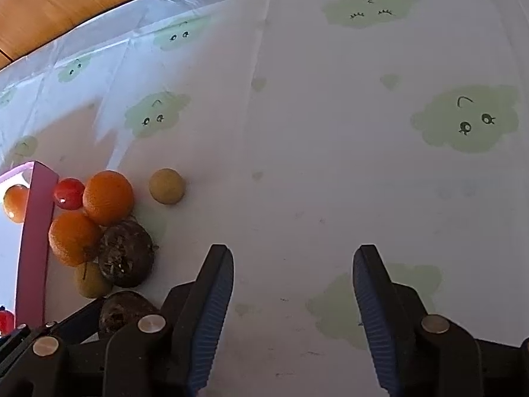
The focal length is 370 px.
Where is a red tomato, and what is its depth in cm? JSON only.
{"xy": [67, 193], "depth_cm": 25.5}
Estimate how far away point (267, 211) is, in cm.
21.1
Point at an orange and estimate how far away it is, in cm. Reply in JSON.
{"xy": [107, 196], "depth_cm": 22.3}
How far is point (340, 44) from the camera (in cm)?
24.9
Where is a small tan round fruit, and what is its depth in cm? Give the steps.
Location: (166, 186)
Endpoints: (153, 173), (180, 200)
Apparent size = sqrt((180 - 153)^2 + (200 - 173)^2) = 38 px
Real size ≈ 2.5 cm
Depth = focal length * real size / apparent size = 370 * 2.5 / 38 = 24.3 cm
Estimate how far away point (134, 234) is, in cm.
21.2
